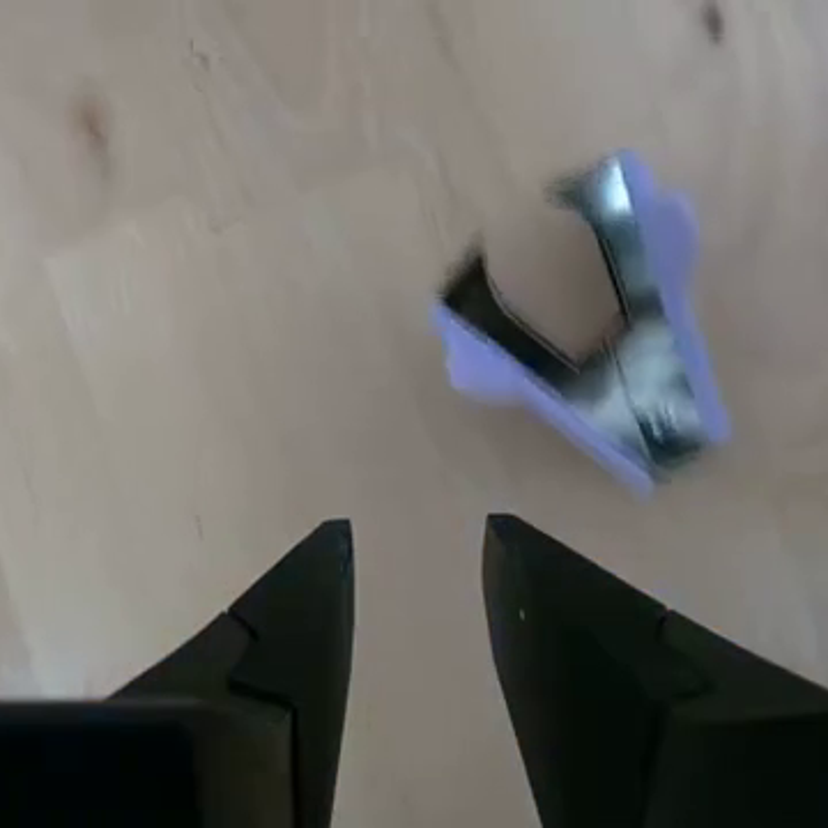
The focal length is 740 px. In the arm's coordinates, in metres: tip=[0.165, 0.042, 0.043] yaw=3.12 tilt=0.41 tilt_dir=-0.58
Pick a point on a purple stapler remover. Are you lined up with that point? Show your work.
Purple stapler remover: at (629, 401)
Going straight down, the gripper lands at: (476, 473)
Gap right in the image ≈ 0.029 m
Gap up in the image ≈ 0.018 m
Image right, in the arm's axes = (cos(yaw), sin(yaw)) = (cos(3.12), sin(3.12)) = (-1.000, 0.022)
Image up, in the arm's axes = (-sin(yaw), cos(yaw)) = (-0.022, -1.000)
Move = gap right · image right + gap up · image up = 0.029 · (-1.000, 0.022) + 0.018 · (-0.022, -1.000) = (-0.029, -0.017) m
New position = tip + move = (0.165, 0.042) + (-0.029, -0.017) = (0.136, 0.025) m
Distance to move = √((-0.029)² + (-0.017)²) = 0.034 m
Lined up (within 0.02 m)? 0.034 ≥ 0.02, so no
